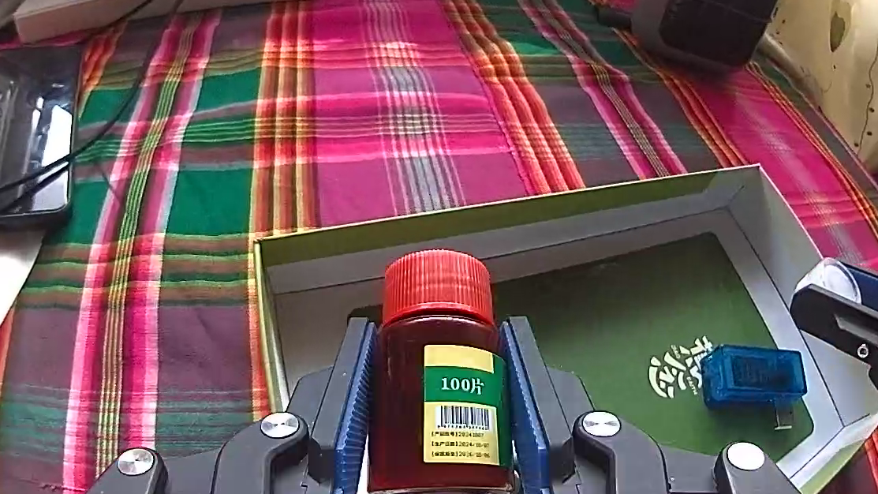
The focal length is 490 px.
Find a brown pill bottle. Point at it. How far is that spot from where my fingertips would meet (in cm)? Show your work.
Where the fingertips would meet: at (433, 333), depth: about 13.1 cm
Brown pill bottle: at (437, 398), depth: about 8.9 cm
Forward = object depth - fingertip depth = 8.9 - 13.1 = -4.2 cm
Right of the fingertips: about 0.1 cm
Down from the fingertips: about 0.2 cm
Distance = sqrt(forward^2 + right^2 + down^2) = sqrt((-4.2)^2 + 0.1^2 + 0.2^2) = 4.2 cm
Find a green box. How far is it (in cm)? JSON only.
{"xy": [625, 281], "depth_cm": 19.8}
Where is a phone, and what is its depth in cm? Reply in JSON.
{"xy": [21, 113], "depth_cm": 19.1}
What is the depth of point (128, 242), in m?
0.175
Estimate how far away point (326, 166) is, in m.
0.219
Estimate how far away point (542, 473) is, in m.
0.069
